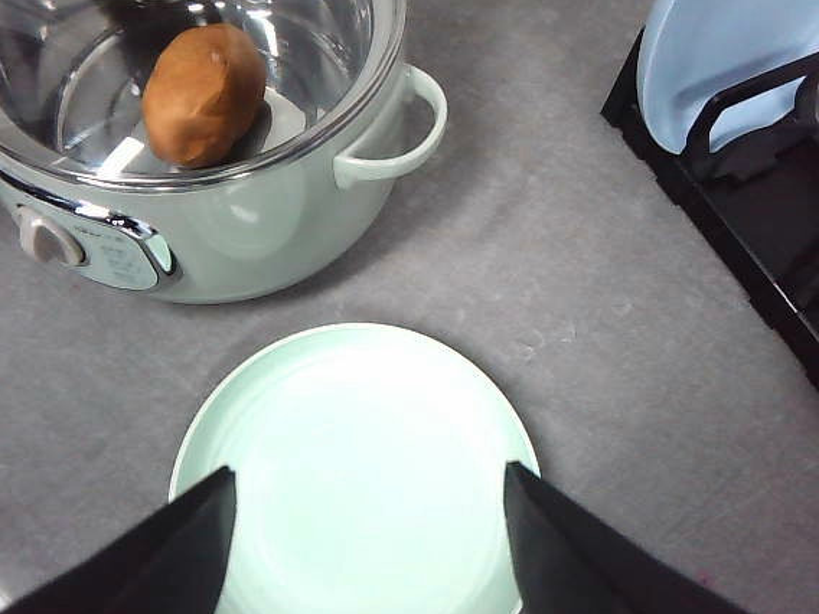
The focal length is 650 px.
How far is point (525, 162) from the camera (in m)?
0.472
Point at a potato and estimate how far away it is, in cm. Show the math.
Position in the image: (202, 94)
Opposite edges: (170, 164), (238, 27)
Apparent size = sqrt((238 - 170)^2 + (164 - 27)^2) = 153 px
Actual size: about 9.1 cm
Depth = focal length * actual size / apparent size = 650 * 9.1 / 153 = 38.7 cm
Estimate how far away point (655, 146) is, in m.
0.454
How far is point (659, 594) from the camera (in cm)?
8.0
